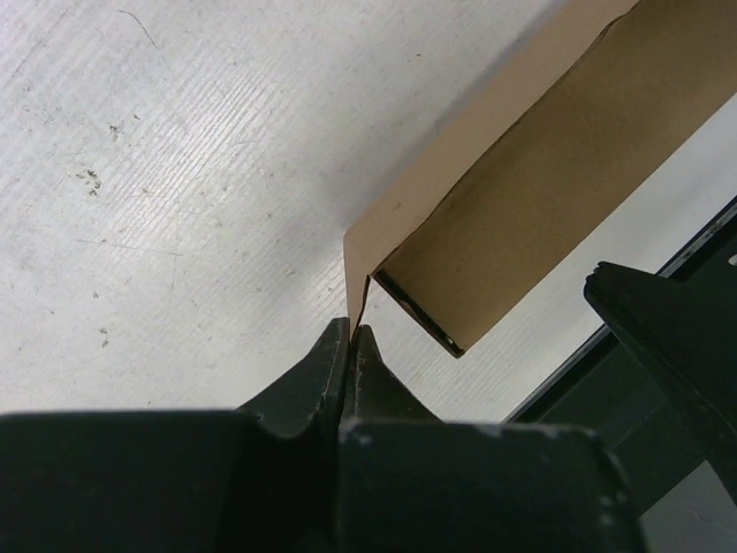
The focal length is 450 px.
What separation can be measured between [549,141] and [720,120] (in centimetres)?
17.2

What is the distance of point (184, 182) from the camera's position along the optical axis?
21.6 centimetres

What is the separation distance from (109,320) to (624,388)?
31.3cm

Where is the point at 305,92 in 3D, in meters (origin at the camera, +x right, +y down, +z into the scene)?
(-0.029, -0.089, 0.214)

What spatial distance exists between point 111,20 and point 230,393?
188 mm

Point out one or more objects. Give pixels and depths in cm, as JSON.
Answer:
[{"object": "paper box", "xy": [518, 196], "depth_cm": 15.7}]

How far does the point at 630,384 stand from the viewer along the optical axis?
0.296 meters

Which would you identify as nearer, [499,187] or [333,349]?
[333,349]

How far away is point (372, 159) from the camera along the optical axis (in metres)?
0.228

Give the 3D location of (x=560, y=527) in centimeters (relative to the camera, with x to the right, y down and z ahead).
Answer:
(1.2, 1.6, 2.9)

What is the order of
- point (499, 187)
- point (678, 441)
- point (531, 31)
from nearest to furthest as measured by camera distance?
point (499, 187), point (531, 31), point (678, 441)

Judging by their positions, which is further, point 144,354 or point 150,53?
point 144,354

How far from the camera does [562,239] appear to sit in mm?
160

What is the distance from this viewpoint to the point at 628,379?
295 mm

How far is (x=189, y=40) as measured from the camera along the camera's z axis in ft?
0.654

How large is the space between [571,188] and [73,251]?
0.223m

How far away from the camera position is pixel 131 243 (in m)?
0.220

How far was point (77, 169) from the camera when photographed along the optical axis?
207mm
